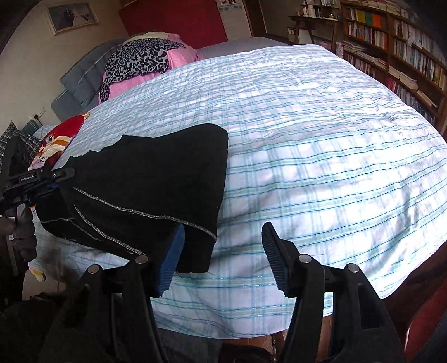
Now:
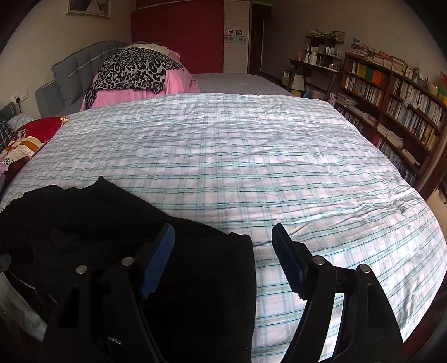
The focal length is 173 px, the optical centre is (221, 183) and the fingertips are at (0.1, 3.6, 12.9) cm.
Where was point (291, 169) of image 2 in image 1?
[269, 97]
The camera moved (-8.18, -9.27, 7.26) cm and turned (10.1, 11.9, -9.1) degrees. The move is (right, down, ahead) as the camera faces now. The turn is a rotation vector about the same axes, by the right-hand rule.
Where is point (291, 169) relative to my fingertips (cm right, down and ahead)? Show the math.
In image 1: (269, 97)
Lens distortion: too large to triangulate
Estimated depth: about 32.8 cm
Right of the camera: about 14.0 cm
Down from the camera: about -2.7 cm
From the fingertips = (right, down, depth) - fingertips = (14.0, -2.7, 32.8) - (0.1, 3.6, 12.9) = (13.9, -6.3, 19.9) cm
Between the fingers? no
